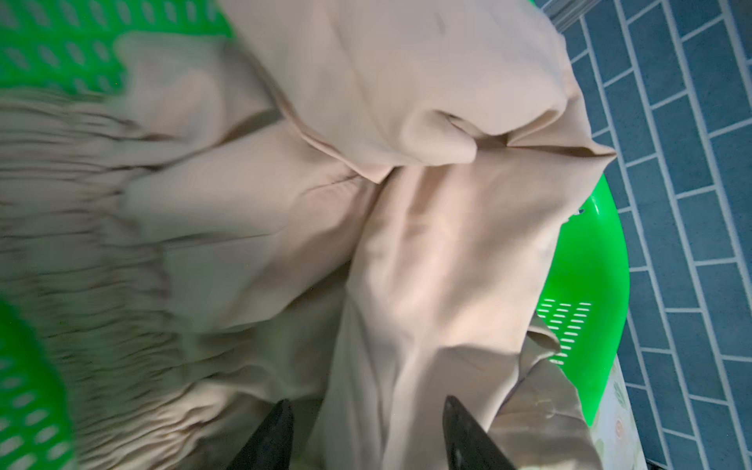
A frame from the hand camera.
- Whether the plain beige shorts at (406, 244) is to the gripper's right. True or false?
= true
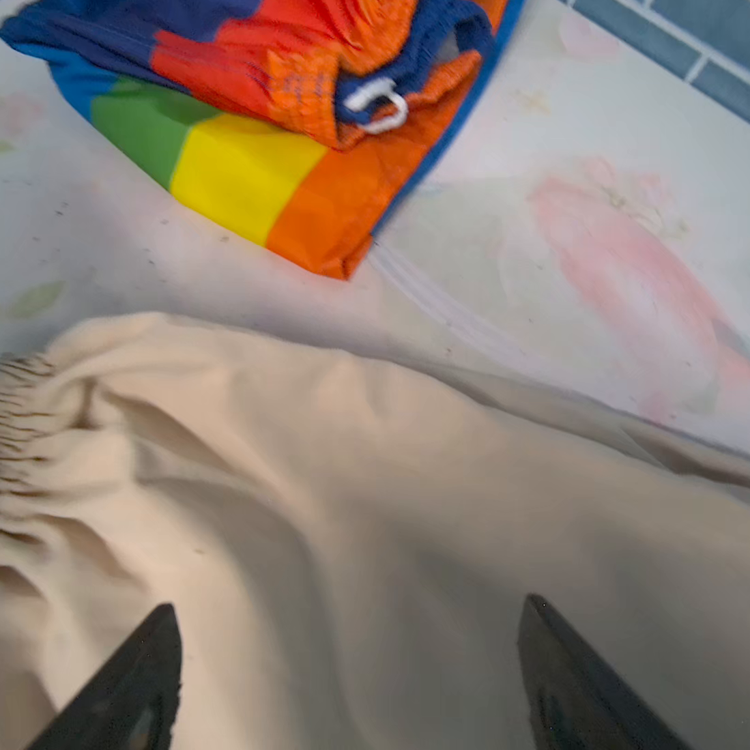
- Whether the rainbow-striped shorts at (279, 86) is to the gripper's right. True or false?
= false
